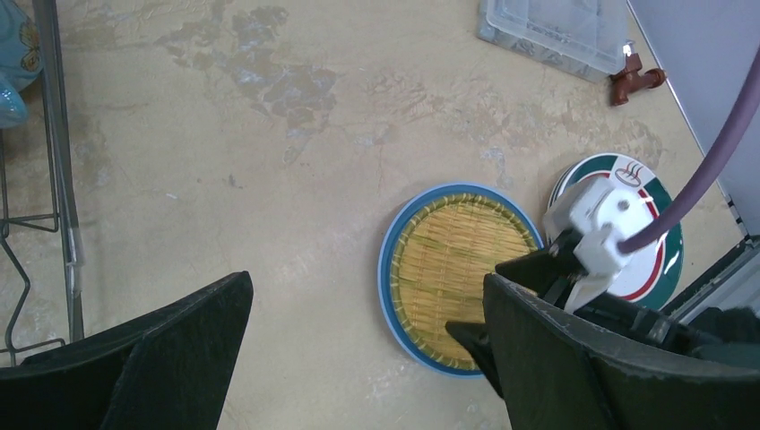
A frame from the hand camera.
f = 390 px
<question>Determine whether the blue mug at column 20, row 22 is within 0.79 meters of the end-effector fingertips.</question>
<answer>yes</answer>
